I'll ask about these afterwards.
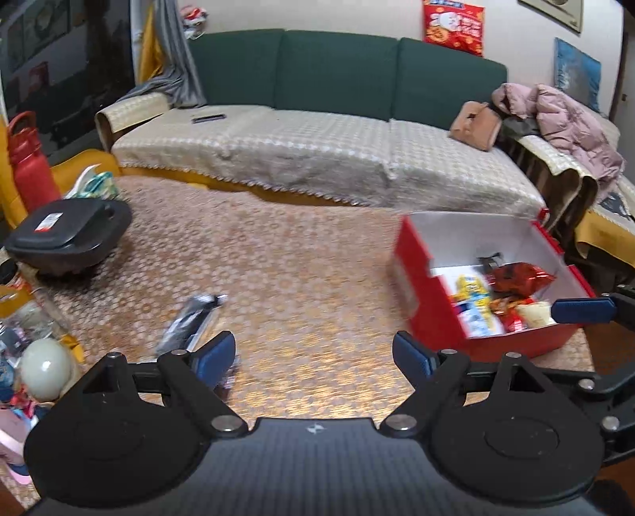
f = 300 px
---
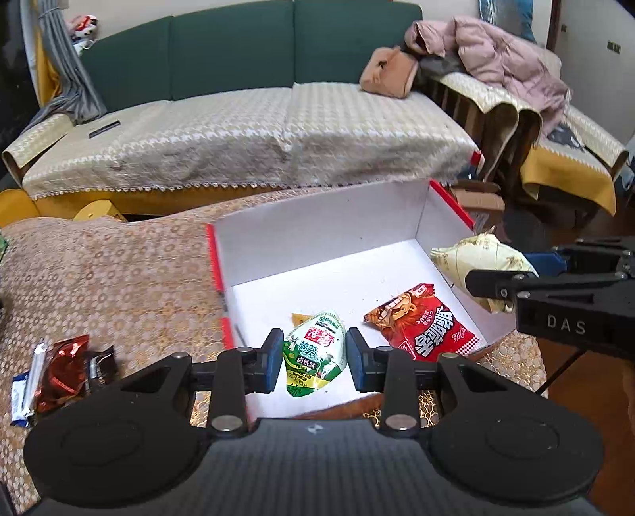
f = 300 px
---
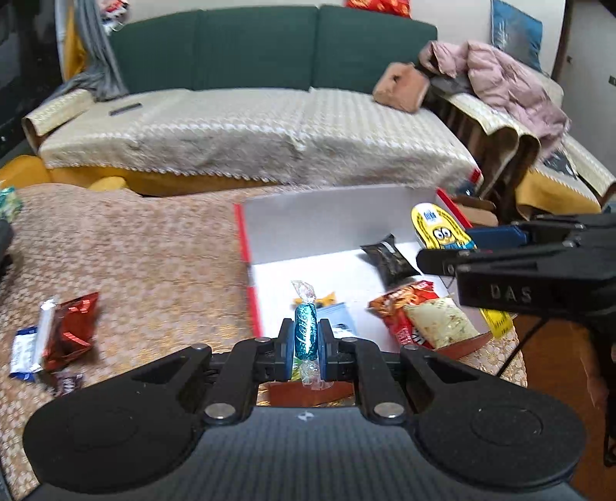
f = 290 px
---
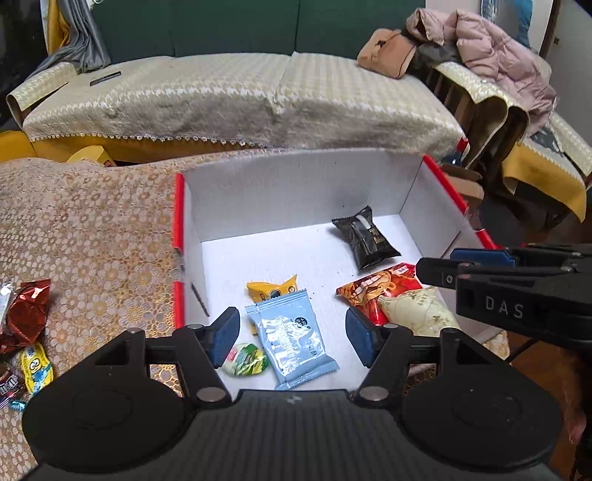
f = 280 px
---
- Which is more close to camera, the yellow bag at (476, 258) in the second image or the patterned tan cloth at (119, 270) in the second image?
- The yellow bag
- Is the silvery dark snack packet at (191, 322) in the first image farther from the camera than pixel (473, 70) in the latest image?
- No
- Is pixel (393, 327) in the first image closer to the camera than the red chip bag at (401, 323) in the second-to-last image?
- No
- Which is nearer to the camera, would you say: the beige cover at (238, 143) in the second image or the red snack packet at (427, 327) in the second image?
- The red snack packet
